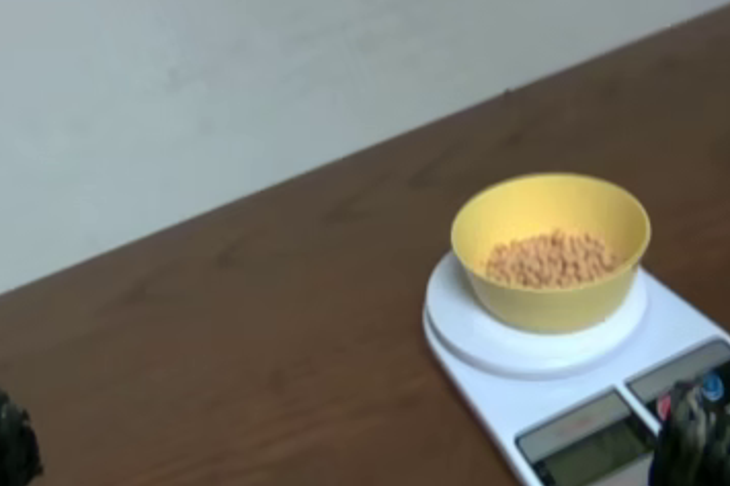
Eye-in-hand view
how far do the fingers have to go forward to get to the bowl at pixel 540,201
Report lengths in inches. Answer in a sentence. In the pointing direction, the distance still to close between the jaws and the bowl at pixel 540,201 is 13.4 inches.
what sideways move puts the gripper in line with the bowl at pixel 540,201? Report lengths in inches. Answer in a sentence. For the fingers to line up with the bowl at pixel 540,201, the hand should shift 5.2 inches right.
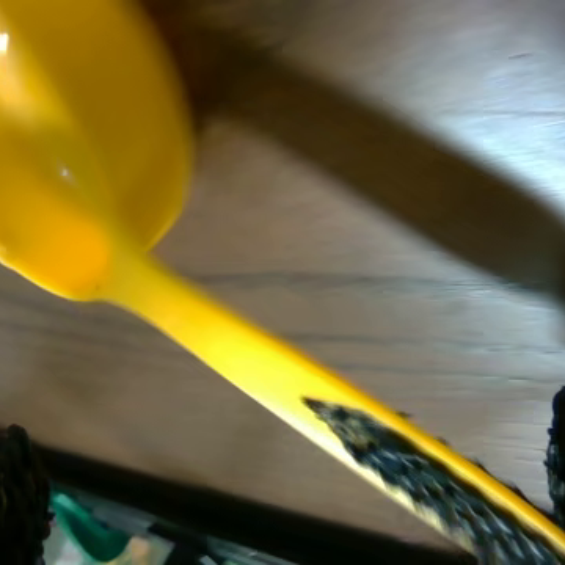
how far do the fingers have to go forward to get to the bright yellow scoop
Report lengths in inches. Answer in a sentence. In the pointing direction, the distance still to close between the jaws and the bright yellow scoop is 0.9 inches.
what sideways move puts the gripper in line with the bright yellow scoop? Report lengths in inches. Answer in a sentence. For the fingers to line up with the bright yellow scoop, the hand should shift 1.8 inches left.
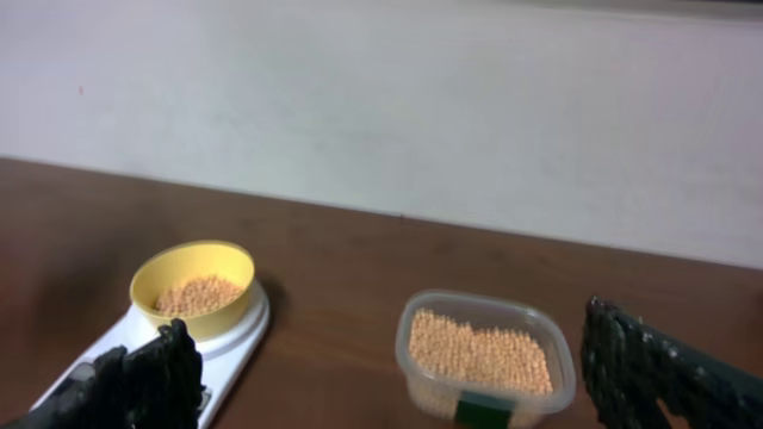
how far do the fingers have to go forward to get to the scale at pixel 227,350
Report lengths in inches. Answer in a sentence. In the pointing direction, the distance still to close between the jaws and the scale is 8.8 inches.
what sideways move puts the gripper in line with the scale? Report lengths in inches. Answer in a sentence. For the fingers to line up with the scale, the hand should shift 6.1 inches left.
